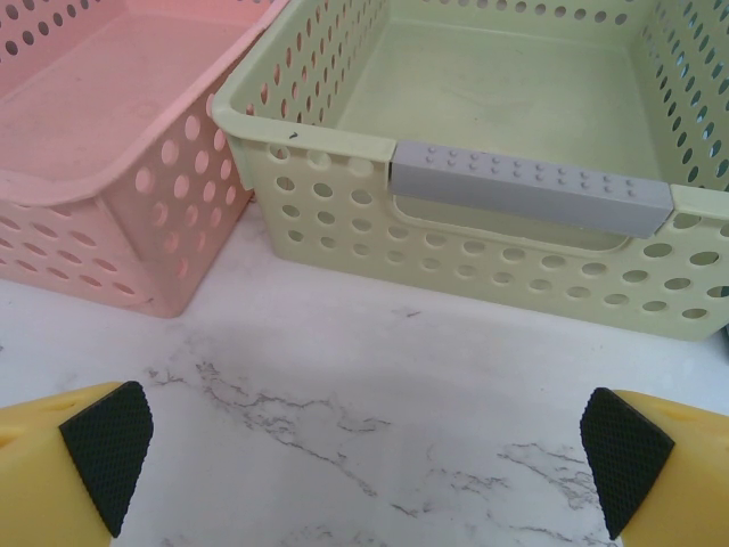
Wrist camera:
Q: what sideways move puts the gripper in line with the pale green basket at [608, 86], in centimeters? Tell me briefly.
A: 16.5 cm right.
Q: Vertical offset of the pale green basket at [608, 86] w.r.t. gripper axis, gripper frame. Measure in centimeters. Answer in a sentence.
A: I'd say 3.6 cm up.
Q: In this camera frame, is the pink basket at [122, 198] above or below where the gripper is pointing, i.e. should it move up or down? Tell me briefly.
A: Looks like up.
Q: How much does the wrist need to advance for the fingertips to be even with the pink basket at [122, 198], in centimeters? Answer in a sentence.
A: It's 5.9 cm.
